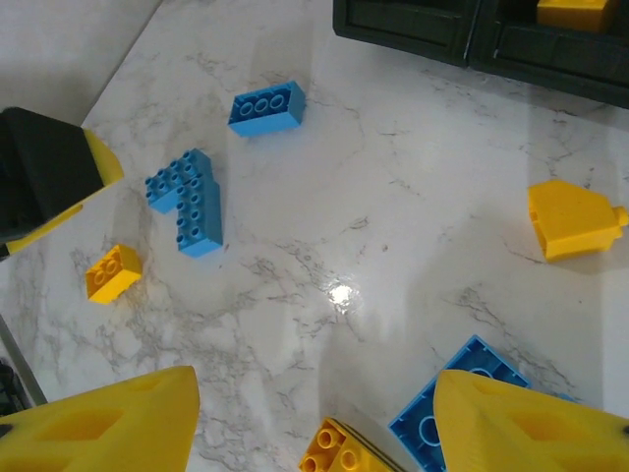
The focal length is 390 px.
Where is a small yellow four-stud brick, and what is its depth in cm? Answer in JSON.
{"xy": [114, 271], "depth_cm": 34.2}
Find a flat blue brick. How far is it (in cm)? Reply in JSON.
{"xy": [418, 418], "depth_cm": 19.0}
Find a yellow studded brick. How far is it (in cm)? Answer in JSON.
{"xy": [337, 452], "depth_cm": 20.4}
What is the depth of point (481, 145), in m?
0.24
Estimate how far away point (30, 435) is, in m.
0.06
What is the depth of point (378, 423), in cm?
21.6
